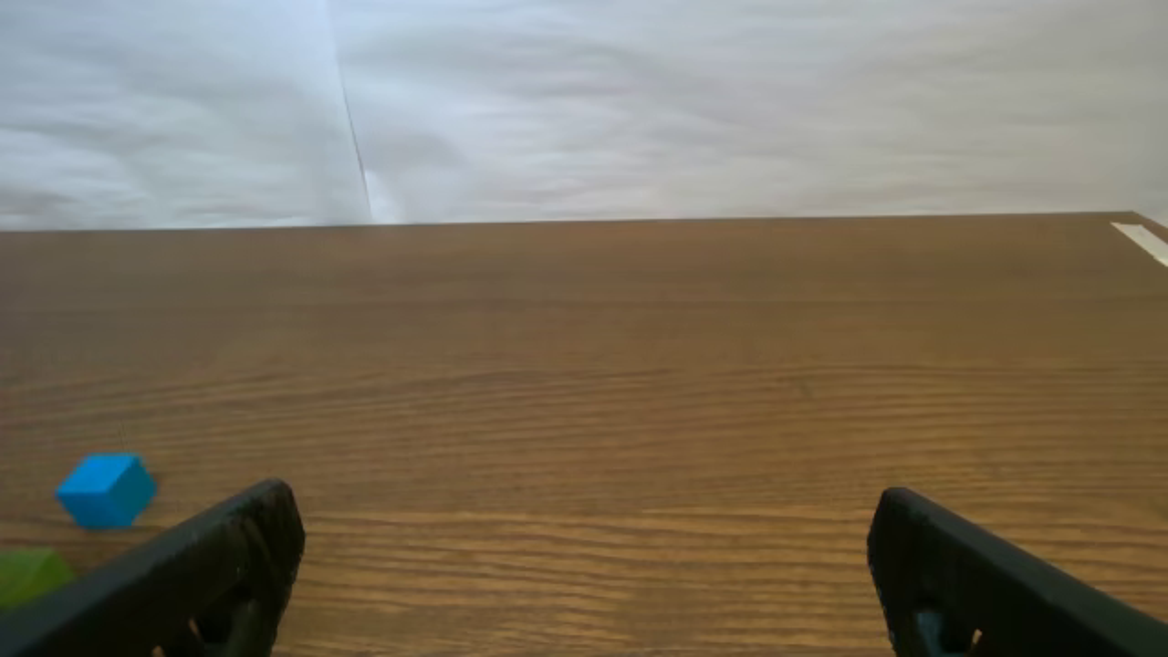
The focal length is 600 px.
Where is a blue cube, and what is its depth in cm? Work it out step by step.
Position in the image: (106, 490)
Opposite edges: (81, 465), (136, 516)
Size in pixels = √((136 − 81)² + (516 − 465)²) = 75 px
Real size ≈ 3.9 cm
Depth = focal length × real size / size in pixels = 600 × 3.9 / 75 = 31.2 cm
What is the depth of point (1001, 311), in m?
0.457
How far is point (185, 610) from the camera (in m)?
0.073
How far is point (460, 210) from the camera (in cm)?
62.8
